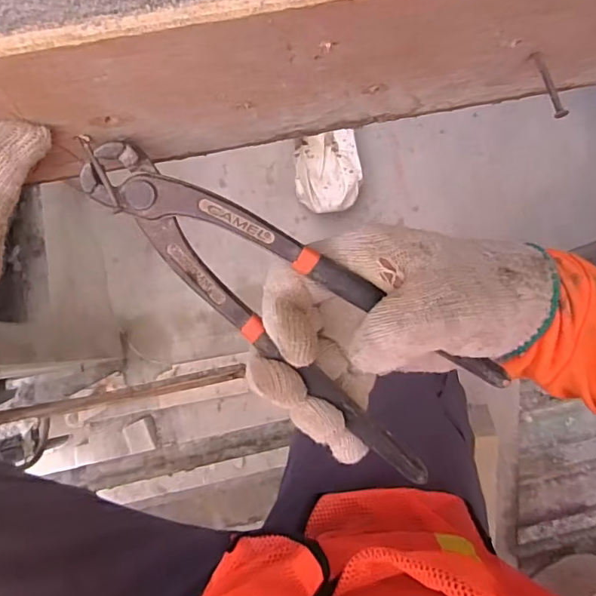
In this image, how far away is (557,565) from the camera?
0.75 m

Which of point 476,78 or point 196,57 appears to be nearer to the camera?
point 196,57

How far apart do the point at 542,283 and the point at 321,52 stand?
15.5 centimetres

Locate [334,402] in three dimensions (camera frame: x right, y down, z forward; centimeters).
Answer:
(1.8, 5.0, 25.9)

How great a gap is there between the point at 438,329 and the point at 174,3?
0.16 metres

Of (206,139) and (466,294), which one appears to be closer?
(466,294)

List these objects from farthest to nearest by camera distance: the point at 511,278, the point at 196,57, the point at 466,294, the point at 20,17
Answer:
the point at 511,278
the point at 466,294
the point at 196,57
the point at 20,17

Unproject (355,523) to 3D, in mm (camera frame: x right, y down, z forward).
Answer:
(51, 194, 472)

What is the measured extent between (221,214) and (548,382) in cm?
20.0

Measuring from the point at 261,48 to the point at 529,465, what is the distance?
797mm

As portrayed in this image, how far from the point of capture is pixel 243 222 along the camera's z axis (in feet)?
0.78

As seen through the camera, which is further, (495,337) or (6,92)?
(495,337)

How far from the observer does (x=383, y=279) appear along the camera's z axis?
24.5cm

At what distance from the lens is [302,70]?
7.94 inches

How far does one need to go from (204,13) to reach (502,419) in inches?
30.70

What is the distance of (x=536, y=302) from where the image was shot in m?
0.25

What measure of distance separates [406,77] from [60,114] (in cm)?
14.7

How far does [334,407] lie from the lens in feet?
0.84

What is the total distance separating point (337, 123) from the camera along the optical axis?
26.1 centimetres

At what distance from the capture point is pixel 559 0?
0.600ft

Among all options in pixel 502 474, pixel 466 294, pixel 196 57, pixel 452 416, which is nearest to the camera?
pixel 196 57

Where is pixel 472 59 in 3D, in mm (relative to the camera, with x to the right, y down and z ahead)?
(78, -106, 220)

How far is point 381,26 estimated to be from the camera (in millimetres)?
179
